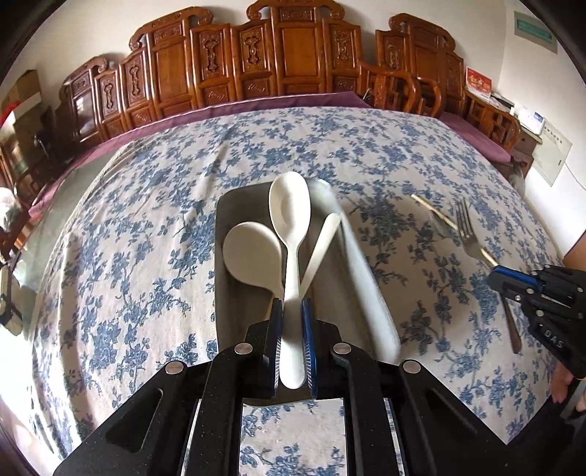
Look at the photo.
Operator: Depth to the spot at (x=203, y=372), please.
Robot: Maybe 0.072 m.
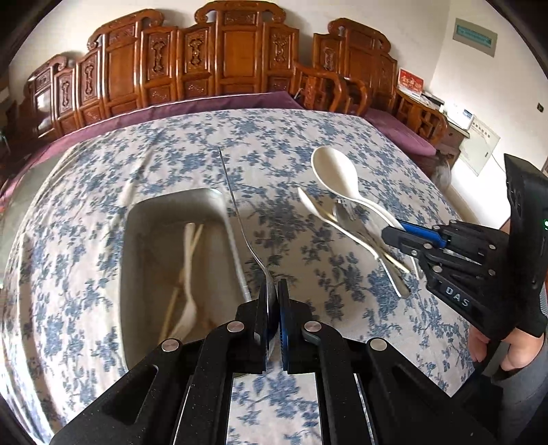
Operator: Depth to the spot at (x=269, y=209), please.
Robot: Maybe 0.304 m.
